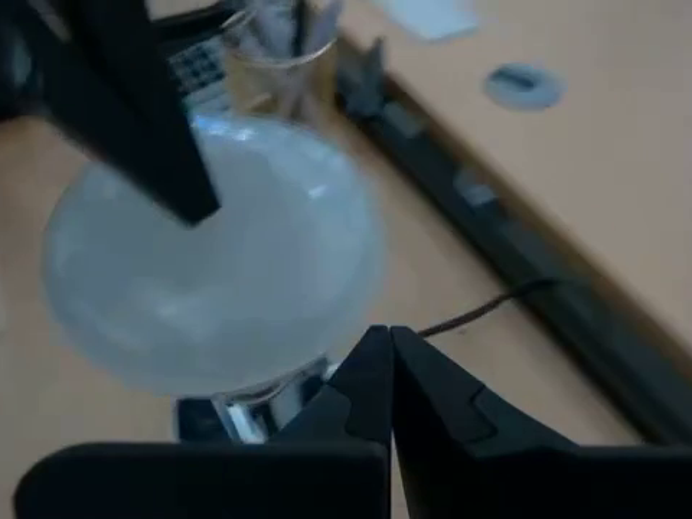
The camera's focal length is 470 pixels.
Q1. Which is the more faraway one, the point at (397, 62) or the point at (472, 182)?
A1. the point at (397, 62)

Q2. Can you tell me whether the point at (183, 108) or the point at (630, 366) is closer to the camera?
A2. the point at (183, 108)

Q3. In this picture, how far from the camera is the point at (662, 369)?
A3. 11.6 inches

Q4. What is the distance between the camera and the point at (529, 417)?
A4. 2.5 inches

Q5. Distance of the point at (219, 289) from the lens?
A5. 5.4 inches

Q6. Now find how far the point at (397, 62) is from the point at (630, 366).
A6. 14.0 inches

Q7. How far does the point at (183, 108) sit from the point at (529, 417)?
A7. 3.8 inches

